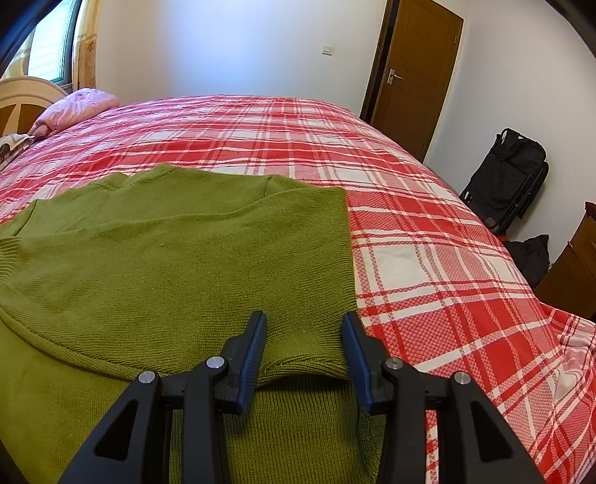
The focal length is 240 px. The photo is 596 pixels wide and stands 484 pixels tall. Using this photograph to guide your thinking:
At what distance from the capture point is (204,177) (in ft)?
0.70

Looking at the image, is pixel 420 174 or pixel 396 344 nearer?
pixel 396 344

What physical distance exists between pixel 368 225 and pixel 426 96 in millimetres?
2380

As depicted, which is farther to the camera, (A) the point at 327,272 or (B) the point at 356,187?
(B) the point at 356,187

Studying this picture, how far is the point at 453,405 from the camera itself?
4.8 cm

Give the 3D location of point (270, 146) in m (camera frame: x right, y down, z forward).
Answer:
(-0.042, -0.146, 0.342)

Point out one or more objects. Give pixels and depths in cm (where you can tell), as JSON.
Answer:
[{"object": "wooden cabinet", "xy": [581, 268]}, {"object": "brown door", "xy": [416, 69], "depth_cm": 153.6}, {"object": "black folded bag", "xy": [508, 184]}, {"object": "green knit sweater", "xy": [185, 261], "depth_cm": 13.6}]

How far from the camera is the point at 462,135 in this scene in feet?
5.63

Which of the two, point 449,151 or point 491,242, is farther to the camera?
point 449,151

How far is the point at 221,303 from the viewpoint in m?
0.12

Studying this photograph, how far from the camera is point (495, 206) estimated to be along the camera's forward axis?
124.9cm

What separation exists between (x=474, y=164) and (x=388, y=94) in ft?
3.25

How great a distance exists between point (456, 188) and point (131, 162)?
2463 millimetres

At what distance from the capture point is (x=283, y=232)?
0.522ft

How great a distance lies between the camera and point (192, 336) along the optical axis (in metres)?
0.10

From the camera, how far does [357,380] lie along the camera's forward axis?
0.07 m

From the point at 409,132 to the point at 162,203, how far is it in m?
2.43

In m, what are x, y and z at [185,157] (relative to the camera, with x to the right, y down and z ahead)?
(-0.152, -0.117, 0.283)
